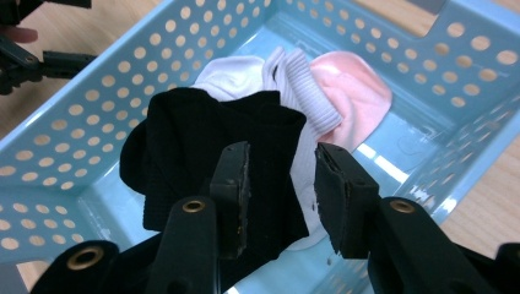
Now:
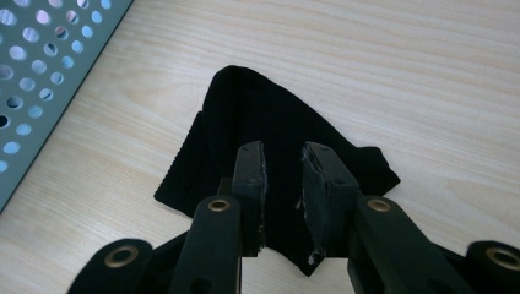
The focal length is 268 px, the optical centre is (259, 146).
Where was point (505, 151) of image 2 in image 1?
out of view
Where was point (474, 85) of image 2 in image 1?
out of view
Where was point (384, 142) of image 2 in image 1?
out of view
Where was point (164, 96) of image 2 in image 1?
out of view
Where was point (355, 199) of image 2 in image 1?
on the gripper
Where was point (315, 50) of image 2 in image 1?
out of view
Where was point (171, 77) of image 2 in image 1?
out of view
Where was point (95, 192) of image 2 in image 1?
out of view
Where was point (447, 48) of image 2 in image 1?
out of view
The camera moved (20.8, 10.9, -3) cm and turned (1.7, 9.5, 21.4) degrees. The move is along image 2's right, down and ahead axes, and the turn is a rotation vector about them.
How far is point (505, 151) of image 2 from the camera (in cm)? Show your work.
In image 1: out of view, so can't triangulate
Estimated depth ~ 17.0 cm
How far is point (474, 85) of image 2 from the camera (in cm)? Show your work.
In image 1: out of view, so can't triangulate
Estimated depth ~ 18.5 cm
